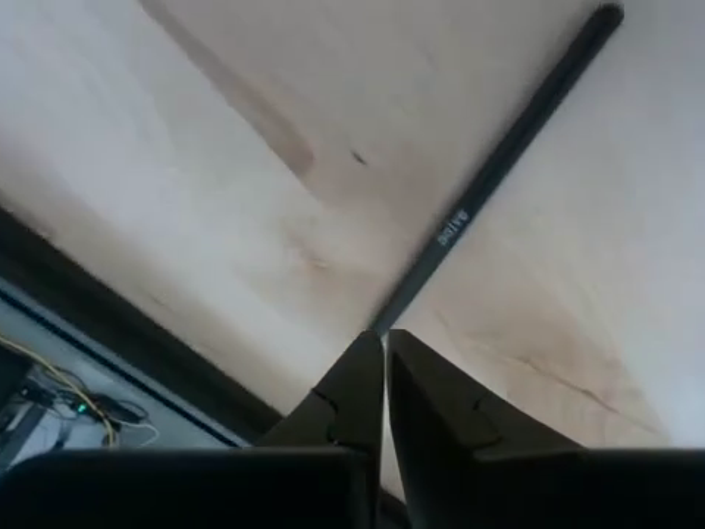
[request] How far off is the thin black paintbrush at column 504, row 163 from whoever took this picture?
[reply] Looks like 10.0 cm.
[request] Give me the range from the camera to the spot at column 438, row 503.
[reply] 6.9 cm, roughly.
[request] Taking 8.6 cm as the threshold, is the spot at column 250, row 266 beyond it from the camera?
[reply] Yes.
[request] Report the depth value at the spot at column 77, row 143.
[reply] Its depth is about 12.1 cm.
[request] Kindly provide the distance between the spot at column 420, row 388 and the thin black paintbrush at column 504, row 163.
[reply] It's about 5.2 cm.
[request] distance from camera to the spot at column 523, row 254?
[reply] Close to 11.9 cm.
